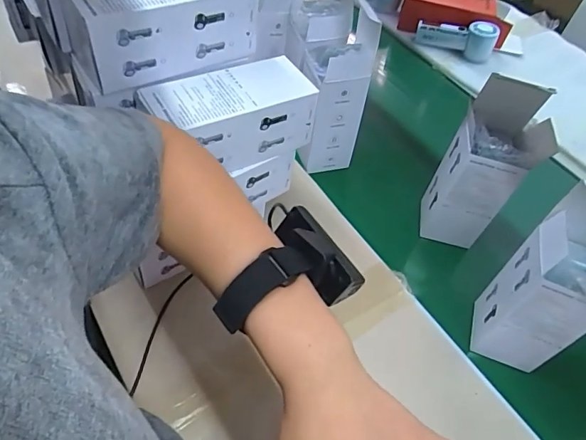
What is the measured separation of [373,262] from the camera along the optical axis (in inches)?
23.51

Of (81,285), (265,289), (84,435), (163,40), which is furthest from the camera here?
(163,40)

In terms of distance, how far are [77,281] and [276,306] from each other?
0.11 meters

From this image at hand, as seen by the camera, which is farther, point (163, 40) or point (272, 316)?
point (163, 40)

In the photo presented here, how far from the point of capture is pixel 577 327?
44.9cm

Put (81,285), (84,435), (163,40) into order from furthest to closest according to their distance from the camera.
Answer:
(163,40), (81,285), (84,435)

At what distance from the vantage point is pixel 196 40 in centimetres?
42.7

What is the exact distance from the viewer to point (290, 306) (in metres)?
0.27

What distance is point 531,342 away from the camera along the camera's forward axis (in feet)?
1.60

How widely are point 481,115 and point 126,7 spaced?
41.3cm

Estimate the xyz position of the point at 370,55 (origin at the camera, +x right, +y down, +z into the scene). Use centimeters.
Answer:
(9.6, -20.4, 55.8)

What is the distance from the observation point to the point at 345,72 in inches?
22.38

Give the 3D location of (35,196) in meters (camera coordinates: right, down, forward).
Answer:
(-0.110, -0.010, 0.193)

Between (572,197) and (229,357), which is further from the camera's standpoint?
(229,357)

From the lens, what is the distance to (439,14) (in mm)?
938

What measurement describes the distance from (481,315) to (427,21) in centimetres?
70.1

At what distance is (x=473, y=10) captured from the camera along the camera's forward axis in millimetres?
927

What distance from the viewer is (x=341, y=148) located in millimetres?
672

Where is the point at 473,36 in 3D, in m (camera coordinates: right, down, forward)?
(0.368, -0.372, 0.915)

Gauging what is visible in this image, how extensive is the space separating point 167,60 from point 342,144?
0.31 meters

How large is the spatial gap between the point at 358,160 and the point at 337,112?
0.29m

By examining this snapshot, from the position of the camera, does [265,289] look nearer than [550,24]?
Yes

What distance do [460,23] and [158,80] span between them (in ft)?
2.48
